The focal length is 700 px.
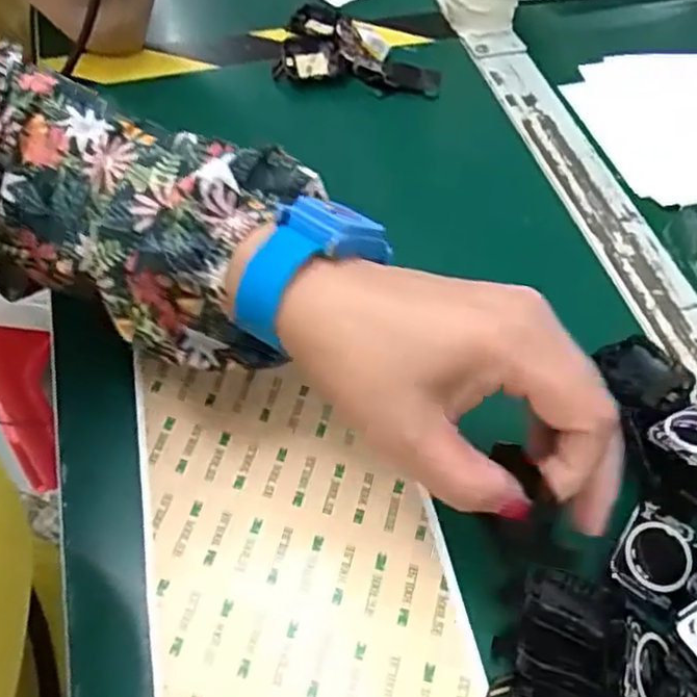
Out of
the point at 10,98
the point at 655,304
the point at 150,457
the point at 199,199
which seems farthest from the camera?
the point at 655,304

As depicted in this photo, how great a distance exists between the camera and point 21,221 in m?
0.294

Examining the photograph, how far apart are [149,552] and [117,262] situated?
121 millimetres

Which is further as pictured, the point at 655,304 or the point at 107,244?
the point at 655,304

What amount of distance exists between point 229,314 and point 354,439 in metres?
0.097

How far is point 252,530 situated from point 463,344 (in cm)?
13.9

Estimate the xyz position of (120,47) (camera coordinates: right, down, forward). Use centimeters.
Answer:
(-15.9, -20.9, 51.5)

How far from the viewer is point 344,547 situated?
29.7 centimetres

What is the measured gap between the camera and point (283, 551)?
0.296 metres

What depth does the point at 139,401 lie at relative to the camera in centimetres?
34.0

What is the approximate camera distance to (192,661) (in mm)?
270

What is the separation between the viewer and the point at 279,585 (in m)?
0.288

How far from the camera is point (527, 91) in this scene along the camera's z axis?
509 millimetres

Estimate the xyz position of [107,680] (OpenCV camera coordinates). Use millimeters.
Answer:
(-99, 136, 284)

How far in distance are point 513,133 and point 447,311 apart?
0.289m

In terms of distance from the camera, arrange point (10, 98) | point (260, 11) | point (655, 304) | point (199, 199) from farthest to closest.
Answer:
point (260, 11)
point (655, 304)
point (10, 98)
point (199, 199)

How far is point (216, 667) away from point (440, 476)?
12.3 centimetres

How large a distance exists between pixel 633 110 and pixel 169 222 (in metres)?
0.442

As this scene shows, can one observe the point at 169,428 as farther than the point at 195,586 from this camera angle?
Yes

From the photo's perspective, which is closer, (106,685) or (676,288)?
(106,685)

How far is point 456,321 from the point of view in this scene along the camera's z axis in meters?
0.221

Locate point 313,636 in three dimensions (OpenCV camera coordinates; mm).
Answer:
(-14, 115, 275)

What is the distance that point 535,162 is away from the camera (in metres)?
0.456
